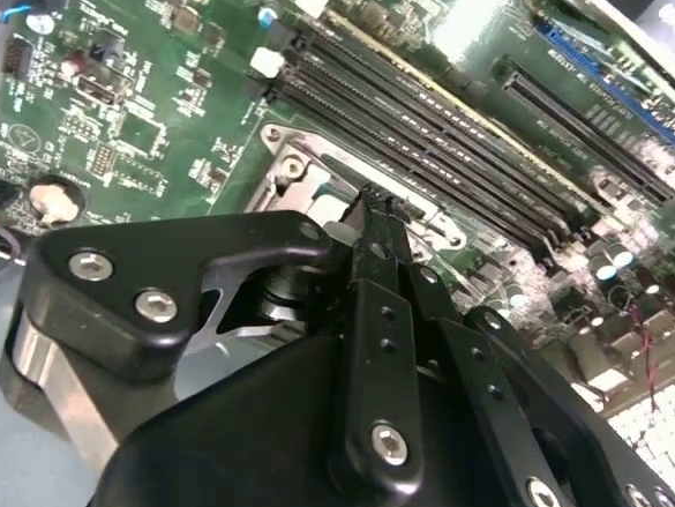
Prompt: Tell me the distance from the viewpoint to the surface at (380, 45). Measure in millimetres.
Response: 150 mm

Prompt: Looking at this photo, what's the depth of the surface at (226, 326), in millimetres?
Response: 102 mm

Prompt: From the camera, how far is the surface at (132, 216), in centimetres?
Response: 20.8 cm

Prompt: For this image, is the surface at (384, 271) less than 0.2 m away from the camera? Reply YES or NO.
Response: YES

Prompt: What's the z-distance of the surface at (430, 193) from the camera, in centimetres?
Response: 19.3 cm

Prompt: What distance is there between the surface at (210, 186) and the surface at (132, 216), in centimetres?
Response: 4.2 cm

